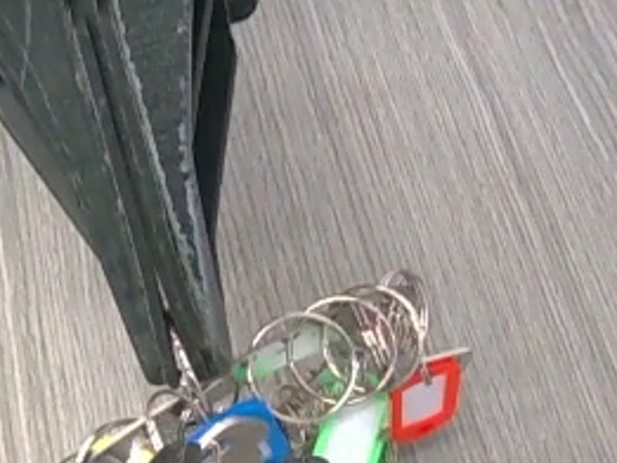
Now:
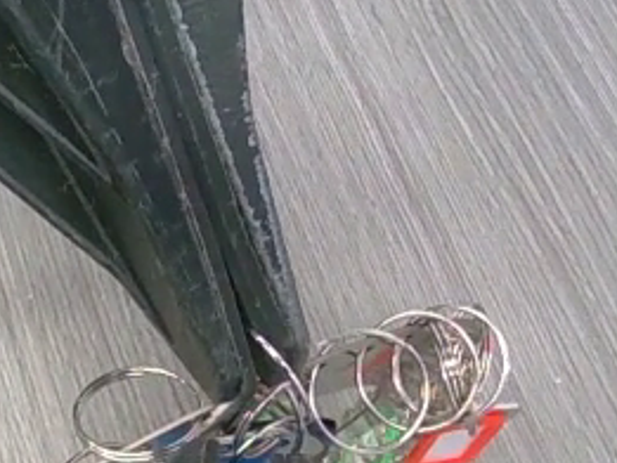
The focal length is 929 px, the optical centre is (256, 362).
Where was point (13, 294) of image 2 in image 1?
hidden
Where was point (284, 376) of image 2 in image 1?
moved
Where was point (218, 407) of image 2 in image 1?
moved
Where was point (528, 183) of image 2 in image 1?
out of view
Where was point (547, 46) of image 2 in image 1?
out of view
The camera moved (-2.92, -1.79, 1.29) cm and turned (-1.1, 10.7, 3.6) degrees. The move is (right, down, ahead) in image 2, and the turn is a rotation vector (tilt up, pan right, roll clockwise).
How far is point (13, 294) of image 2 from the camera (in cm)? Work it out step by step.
Match in image 1: hidden, so can't triangulate
Depth by eye ≈ 31.6 cm
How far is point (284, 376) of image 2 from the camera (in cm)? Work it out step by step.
Match in image 1: it moved, so can't triangulate
Depth by eye ≈ 14.6 cm
